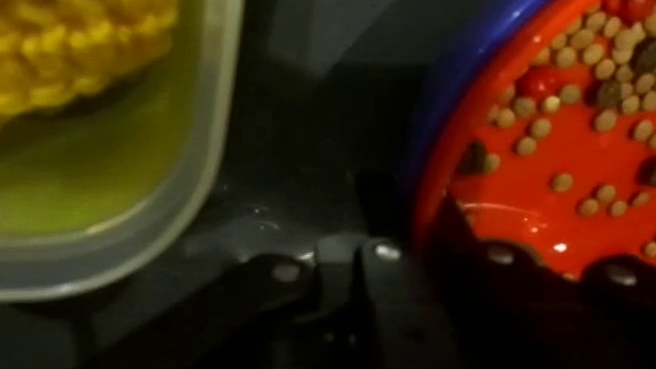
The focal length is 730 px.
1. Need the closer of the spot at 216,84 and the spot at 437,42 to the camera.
spot at 216,84
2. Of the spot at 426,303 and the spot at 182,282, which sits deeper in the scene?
spot at 182,282
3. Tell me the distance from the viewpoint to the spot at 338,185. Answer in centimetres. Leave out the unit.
20.5
